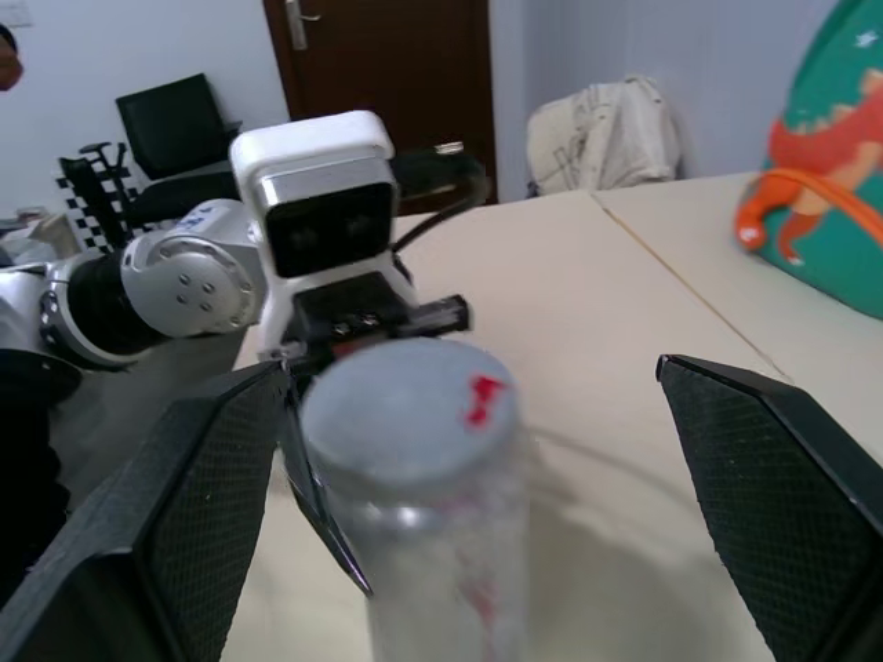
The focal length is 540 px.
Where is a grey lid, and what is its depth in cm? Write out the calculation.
Position in the image: (396, 424)
Edges: (303, 426), (516, 409)
Apparent size = sqrt((516 - 303)**2 + (426 - 409)**2) = 214 px
Physical size ~ 4.6 cm
Distance = focal length * physical size / apparent size = 540 * 4.6 / 214 = 11.6 cm
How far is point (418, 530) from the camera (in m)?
0.11
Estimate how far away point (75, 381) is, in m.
0.31
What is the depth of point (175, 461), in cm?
6.3
